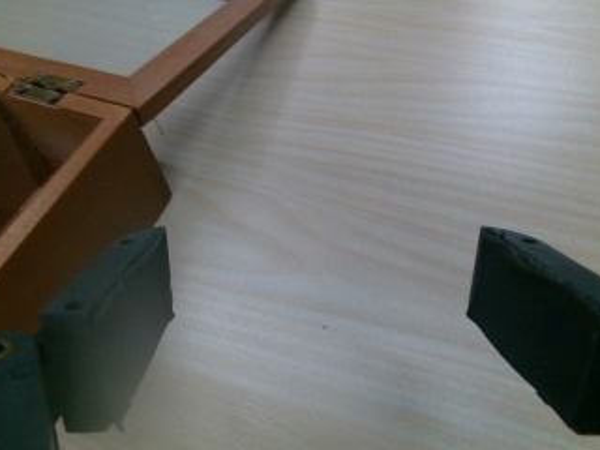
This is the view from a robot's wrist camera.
**Need depth of point [57, 111] from the camera.**
I'd say 146 millimetres.

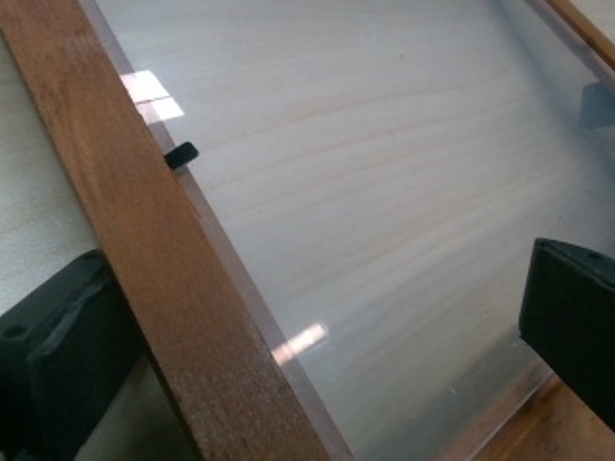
**Need depth of the wooden lid rail at [162, 260] from the camera.**
I'd say 68 millimetres.

